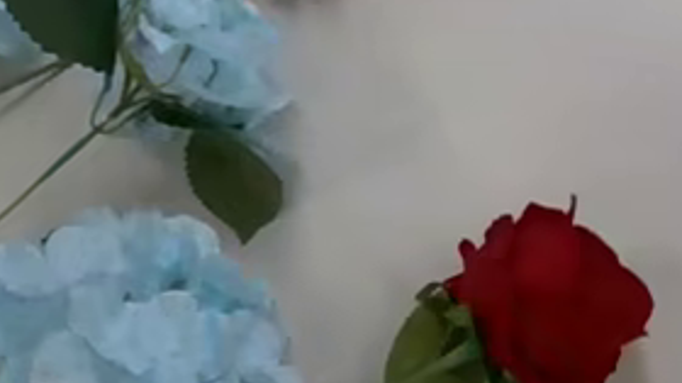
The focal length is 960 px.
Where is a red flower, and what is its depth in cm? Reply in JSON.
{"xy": [549, 301], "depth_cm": 35.3}
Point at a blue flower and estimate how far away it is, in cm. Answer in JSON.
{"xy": [152, 318], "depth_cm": 38.8}
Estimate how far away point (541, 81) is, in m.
0.482
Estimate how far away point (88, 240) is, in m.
0.404
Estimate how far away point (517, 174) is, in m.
0.459
